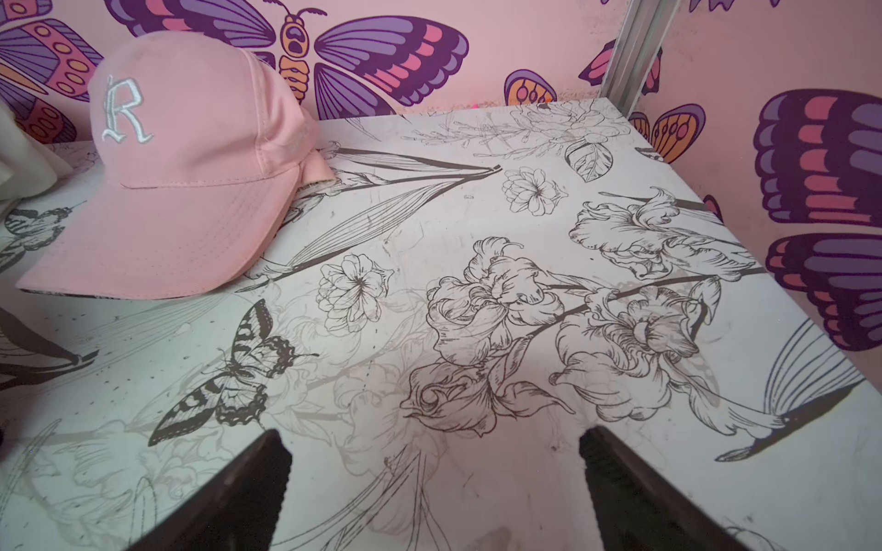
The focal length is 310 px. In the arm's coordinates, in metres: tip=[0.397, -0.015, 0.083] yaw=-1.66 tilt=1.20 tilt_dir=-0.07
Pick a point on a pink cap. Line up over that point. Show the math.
Pink cap: at (203, 131)
Spot straight below the gripper: (441, 492)
Offset right in the image ~ -0.161 m
Offset up in the image ~ 0.180 m
Image right, in the arm's axes = (cos(yaw), sin(yaw)) = (cos(-1.66), sin(-1.66)) = (-0.089, -0.996)
Image up, in the arm's axes = (-sin(yaw), cos(yaw)) = (0.996, -0.089)
Move = offset right * image right + offset up * image up = -0.161 * (-0.089, -0.996) + 0.180 * (0.996, -0.089) = (0.194, 0.144) m
Target = tip + move = (0.397, -0.015) + (0.194, 0.144) = (0.591, 0.129) m
Distance to move = sqrt(0.194**2 + 0.144**2) = 0.242 m
Lined up to begin with (within 0.02 m)? 0.242 >= 0.02, so no
